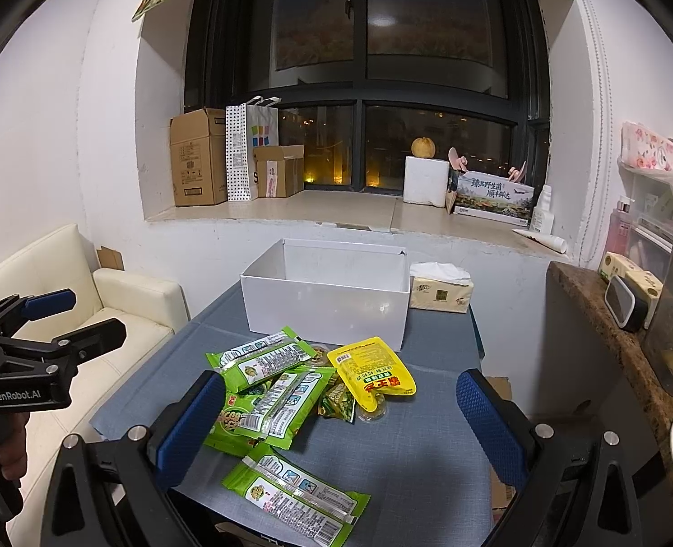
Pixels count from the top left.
[request] Could you tell me how far apart the spot at 183,462 and the spot at 378,353 really are?
(a) 17.0 centimeters
(b) 34.1 centimeters
[reply] (b) 34.1 centimeters
[request] Tell me how far into the scene the spot at 230,90 sits, measured from the camera.
(a) 56.5 centimeters
(b) 113.5 centimeters
(c) 28.1 centimeters
[reply] (b) 113.5 centimeters
[request] Camera-wise, the spot at 135,264 or the spot at 378,353, which is closer?
(a) the spot at 135,264
(b) the spot at 378,353
[reply] (b) the spot at 378,353
[request] How far apart are the spot at 216,491 and the spot at 188,99 in real space, point to point?
(a) 218.7 centimeters
(b) 96.7 centimeters
(c) 328.9 centimeters
(d) 145.4 centimeters
[reply] (d) 145.4 centimeters
[request] does the spot at 183,462 exceed 4.1 centimeters in distance from the camera
(a) No
(b) Yes
[reply] (b) Yes
[request] please estimate depth for the spot at 451,148
(a) 200.2 centimeters
(b) 99.1 centimeters
[reply] (b) 99.1 centimeters
[request] what is distance of the spot at 216,491 to the camera
(a) 5.4 centimeters
(b) 10.9 centimeters
(c) 22.3 centimeters
(d) 45.6 centimeters
[reply] (c) 22.3 centimeters
[request] What's the camera's distance to the spot at 188,99?
(a) 25.4 centimeters
(b) 198.8 centimeters
(c) 100.1 centimeters
(d) 50.4 centimeters
[reply] (c) 100.1 centimeters
